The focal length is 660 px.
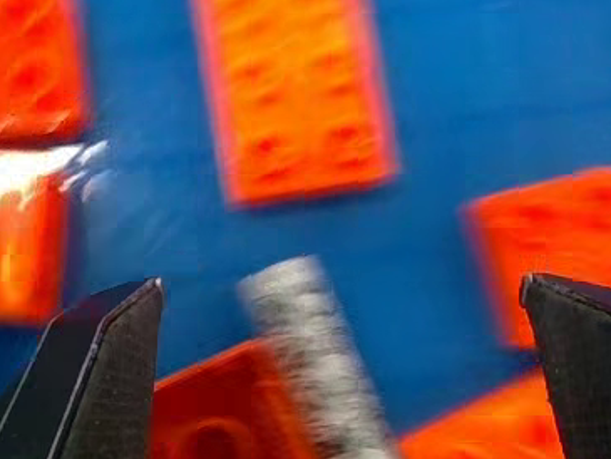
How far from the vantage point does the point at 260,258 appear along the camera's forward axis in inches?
5.19

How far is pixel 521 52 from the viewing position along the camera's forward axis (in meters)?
0.152

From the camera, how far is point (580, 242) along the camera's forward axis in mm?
132

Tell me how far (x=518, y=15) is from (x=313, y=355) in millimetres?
92

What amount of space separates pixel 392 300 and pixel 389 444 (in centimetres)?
2.9

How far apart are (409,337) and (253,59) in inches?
2.47

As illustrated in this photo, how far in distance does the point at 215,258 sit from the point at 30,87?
0.049 meters

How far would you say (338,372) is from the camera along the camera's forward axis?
11.7 centimetres

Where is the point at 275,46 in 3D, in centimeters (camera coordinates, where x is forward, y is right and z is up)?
(13.1, -0.6, 3.6)

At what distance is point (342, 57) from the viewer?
133 millimetres

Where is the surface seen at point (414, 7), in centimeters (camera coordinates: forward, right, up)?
(15.0, 2.4, 4.9)

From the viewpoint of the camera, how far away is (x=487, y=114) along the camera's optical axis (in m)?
0.146

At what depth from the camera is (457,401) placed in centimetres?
13.0

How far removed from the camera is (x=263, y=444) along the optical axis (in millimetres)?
111
